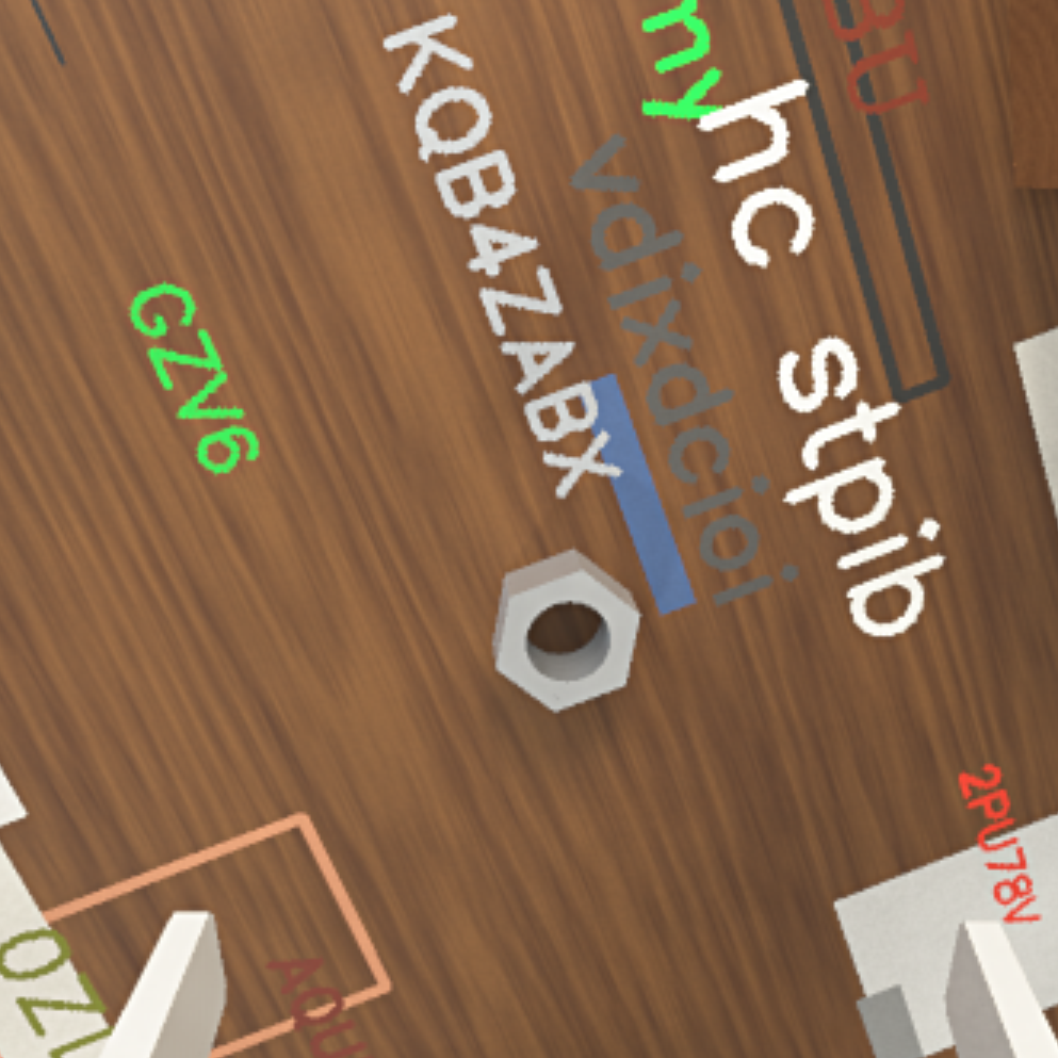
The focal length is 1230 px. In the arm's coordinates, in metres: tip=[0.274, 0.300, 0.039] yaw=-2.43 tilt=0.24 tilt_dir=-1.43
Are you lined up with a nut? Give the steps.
Nut: at (573, 666)
Spot straight below the gripper: (543, 741)
Gap right in the picture ≈ 0.005 m
Gap up in the picture ≈ 0.015 m
Picture right, in the arm's axes = (cos(yaw), sin(yaw)) = (cos(-2.43), sin(-2.43)) = (-0.757, -0.653)
Picture up, in the arm's axes = (-sin(yaw), cos(yaw)) = (0.653, -0.757)
Move = gap right × picture right + gap up × picture up = 0.005 × (-0.757, -0.653) + 0.015 × (0.653, -0.757) = (0.006, -0.015) m
New position = tip + move = (0.274, 0.300) + (0.006, -0.015) = (0.280, 0.285) m
Distance to move = √(0.006² + (-0.015)²) = 0.016 m
Lined up (within 0.02 m)? 0.016 < 0.02, so yes
